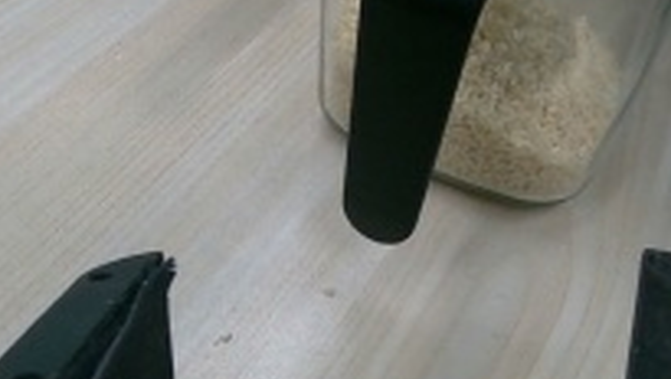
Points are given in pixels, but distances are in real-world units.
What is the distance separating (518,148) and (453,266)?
0.030 metres

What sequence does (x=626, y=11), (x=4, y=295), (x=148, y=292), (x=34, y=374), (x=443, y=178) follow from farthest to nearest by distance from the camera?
(x=443, y=178) → (x=4, y=295) → (x=626, y=11) → (x=148, y=292) → (x=34, y=374)

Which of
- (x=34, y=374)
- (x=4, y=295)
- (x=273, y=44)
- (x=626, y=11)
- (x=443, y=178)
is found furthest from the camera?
(x=273, y=44)

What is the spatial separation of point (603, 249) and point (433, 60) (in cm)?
7.9

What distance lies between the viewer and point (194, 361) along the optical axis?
144 millimetres

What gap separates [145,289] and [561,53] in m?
0.094

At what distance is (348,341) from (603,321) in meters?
0.057

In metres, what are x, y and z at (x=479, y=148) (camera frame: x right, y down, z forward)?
(0.032, -0.009, 0.161)

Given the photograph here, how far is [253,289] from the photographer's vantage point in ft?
0.512

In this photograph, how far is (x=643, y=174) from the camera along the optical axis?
182 mm

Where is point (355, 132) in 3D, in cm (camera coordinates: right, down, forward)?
(0.4, -1.0, 13.0)

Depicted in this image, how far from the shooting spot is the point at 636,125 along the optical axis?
0.636 ft

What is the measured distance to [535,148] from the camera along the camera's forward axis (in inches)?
6.16

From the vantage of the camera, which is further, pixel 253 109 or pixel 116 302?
pixel 253 109

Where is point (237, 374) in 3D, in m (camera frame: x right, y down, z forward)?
(-0.020, 0.038, 0.143)

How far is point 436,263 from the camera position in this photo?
16.2 cm

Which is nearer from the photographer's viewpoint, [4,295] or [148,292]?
[148,292]

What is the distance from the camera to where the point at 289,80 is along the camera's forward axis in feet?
0.660

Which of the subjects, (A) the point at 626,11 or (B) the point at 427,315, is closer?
(A) the point at 626,11

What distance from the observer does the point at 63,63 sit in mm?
202

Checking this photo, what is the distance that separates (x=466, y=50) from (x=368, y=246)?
0.063 m

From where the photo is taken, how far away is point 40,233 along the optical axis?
164 mm

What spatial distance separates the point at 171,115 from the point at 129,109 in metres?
0.012
